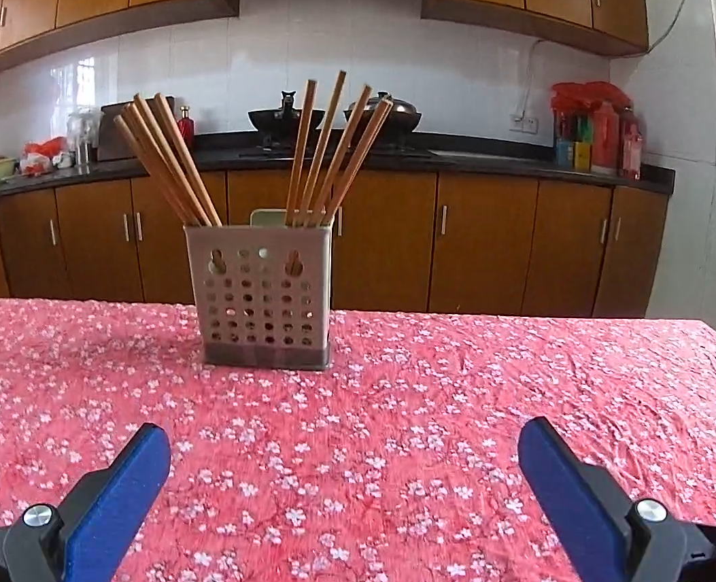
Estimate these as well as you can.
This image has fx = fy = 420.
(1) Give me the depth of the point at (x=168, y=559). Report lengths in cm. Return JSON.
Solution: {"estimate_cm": 19.3}
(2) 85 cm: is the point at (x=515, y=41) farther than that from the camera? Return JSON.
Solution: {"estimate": true}
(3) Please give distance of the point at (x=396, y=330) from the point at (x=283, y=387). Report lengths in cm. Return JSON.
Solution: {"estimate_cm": 17.3}
